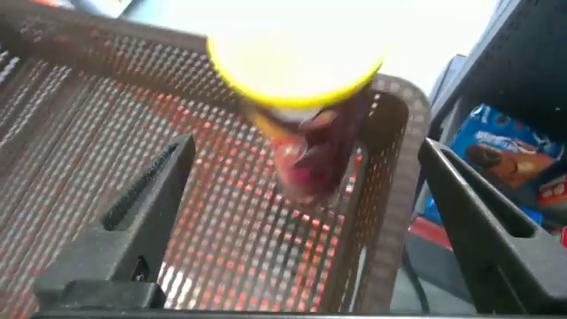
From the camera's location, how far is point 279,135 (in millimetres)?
140

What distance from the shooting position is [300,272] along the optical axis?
0.945ft

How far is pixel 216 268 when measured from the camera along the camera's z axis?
0.30 metres

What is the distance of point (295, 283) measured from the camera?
0.932ft

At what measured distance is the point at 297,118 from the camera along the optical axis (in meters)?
0.12

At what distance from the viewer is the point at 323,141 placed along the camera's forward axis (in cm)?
14.2

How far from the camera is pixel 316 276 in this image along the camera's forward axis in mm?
284

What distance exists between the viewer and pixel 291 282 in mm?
285

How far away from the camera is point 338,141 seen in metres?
0.15
